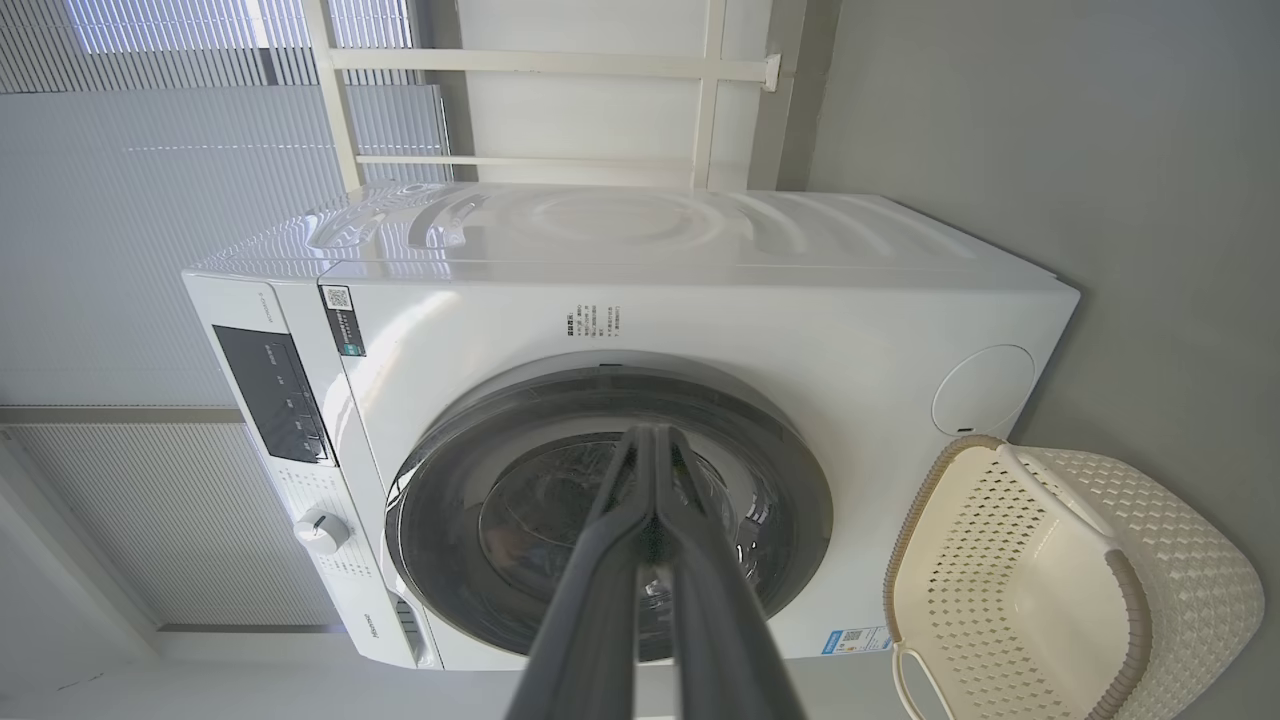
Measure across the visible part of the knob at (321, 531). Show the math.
True size: about 5.1 cm
Edges: (304, 514), (338, 548)
Apparent size = sqrt((338 - 304)^2 + (548 - 514)^2) = 48 px
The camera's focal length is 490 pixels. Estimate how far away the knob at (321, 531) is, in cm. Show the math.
Depth = focal length * true size / apparent size = 490 * 5.1 / 48 = 52.1 cm
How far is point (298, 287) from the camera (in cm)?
39.2
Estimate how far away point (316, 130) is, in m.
1.076
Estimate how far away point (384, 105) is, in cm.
106.3
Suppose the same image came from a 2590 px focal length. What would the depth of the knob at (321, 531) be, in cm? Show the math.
Depth = focal length * true size / apparent size = 2590 * 5.1 / 48 = 275.2 cm
